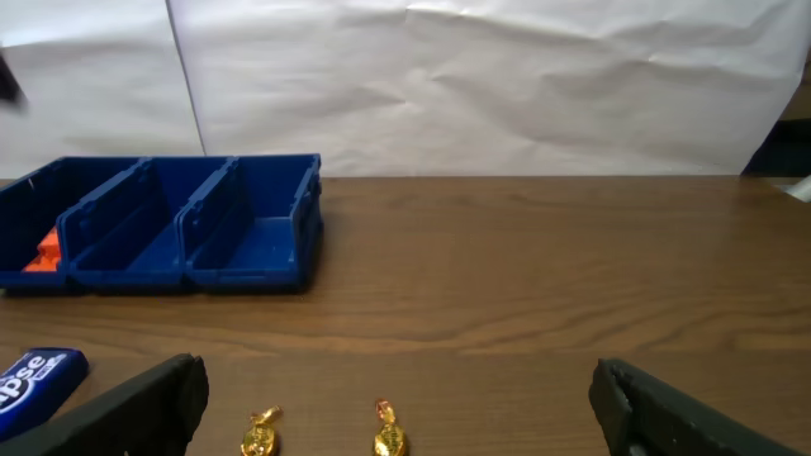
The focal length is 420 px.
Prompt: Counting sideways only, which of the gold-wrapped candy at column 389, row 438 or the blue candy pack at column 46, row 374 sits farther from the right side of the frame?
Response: The blue candy pack

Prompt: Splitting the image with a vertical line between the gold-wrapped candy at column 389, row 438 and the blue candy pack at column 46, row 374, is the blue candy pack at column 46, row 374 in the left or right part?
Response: Left

